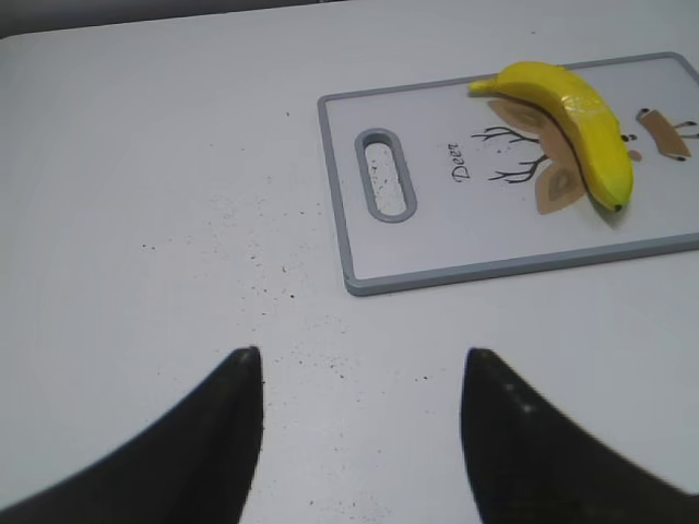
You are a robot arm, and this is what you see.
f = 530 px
Input: Distance of the board at pixel x=481, y=246 from the lens? In inches, please. Use a full sentence.
Output: By my estimate, the board at pixel x=481, y=246 is 15.9 inches from the camera.
Input: In which lateral direction, left or right, does the board at pixel x=481, y=246 sit relative to the gripper? Use a full sentence.
Output: To line up with the board at pixel x=481, y=246, the gripper must shift right.
